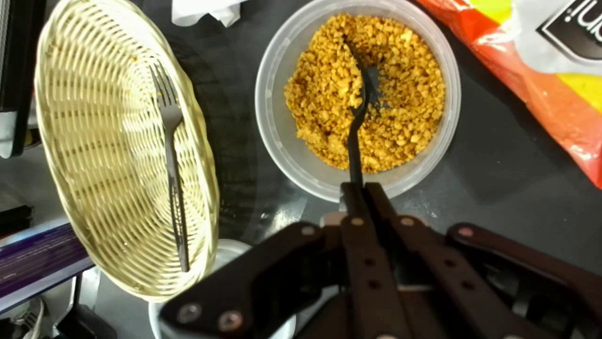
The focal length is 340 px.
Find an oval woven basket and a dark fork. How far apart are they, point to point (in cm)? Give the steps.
Oval woven basket: pixel (101, 45), depth ≈ 28.1 cm
Dark fork: pixel (168, 100), depth ≈ 28.8 cm
Gap across the image ≈ 6.7 cm
Depth gap = 28.8 - 28.1 = 0.7 cm
Distance = √(gap across the image² + depth gap²) = √(6.7² + 0.7²) = 6.7 cm
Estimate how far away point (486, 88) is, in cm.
20.5
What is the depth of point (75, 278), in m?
0.41
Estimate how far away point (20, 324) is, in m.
1.85
